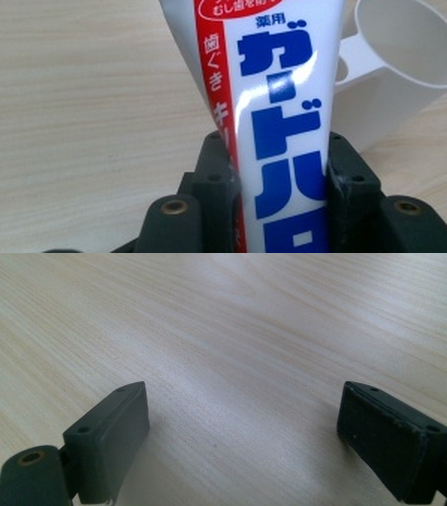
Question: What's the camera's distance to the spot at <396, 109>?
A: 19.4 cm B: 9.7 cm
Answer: A

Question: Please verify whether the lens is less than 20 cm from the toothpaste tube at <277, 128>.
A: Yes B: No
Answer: A

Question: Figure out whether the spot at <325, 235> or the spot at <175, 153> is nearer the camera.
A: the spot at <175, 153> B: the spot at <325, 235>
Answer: B

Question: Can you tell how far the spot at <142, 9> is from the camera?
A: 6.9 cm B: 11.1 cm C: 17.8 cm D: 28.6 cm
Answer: D

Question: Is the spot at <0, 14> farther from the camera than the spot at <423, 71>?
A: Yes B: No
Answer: A

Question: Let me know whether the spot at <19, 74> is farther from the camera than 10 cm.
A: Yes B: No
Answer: A

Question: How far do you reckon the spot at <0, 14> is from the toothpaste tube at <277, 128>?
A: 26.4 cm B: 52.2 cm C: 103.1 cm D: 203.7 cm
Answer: A

